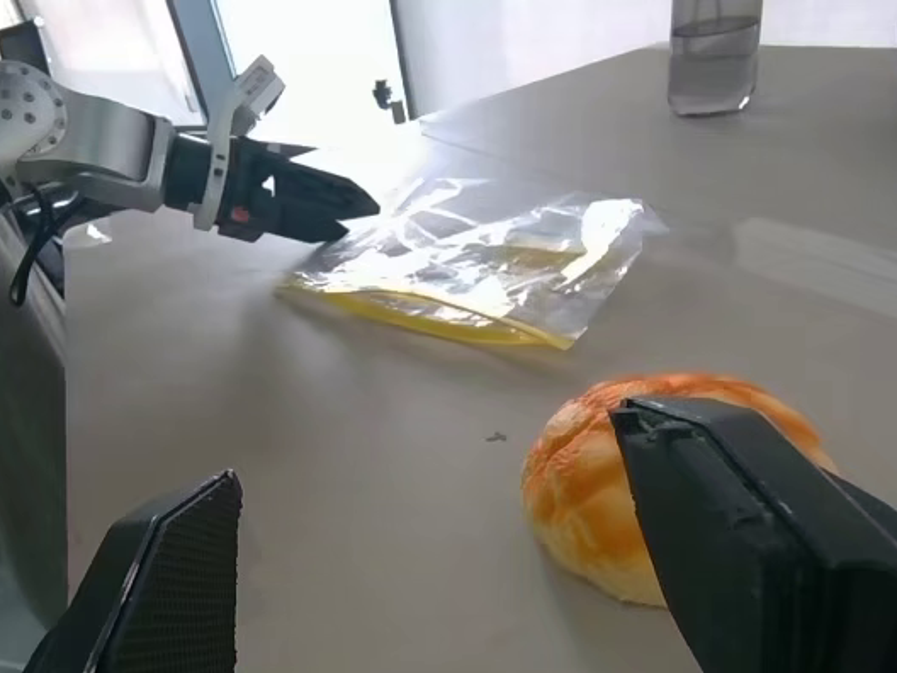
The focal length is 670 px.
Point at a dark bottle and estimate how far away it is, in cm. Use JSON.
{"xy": [714, 56], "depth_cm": 53.1}
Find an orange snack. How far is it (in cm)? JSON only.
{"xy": [585, 493], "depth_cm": 21.0}
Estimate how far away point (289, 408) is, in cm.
33.7
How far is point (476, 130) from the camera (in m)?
0.663
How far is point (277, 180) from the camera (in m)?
0.458
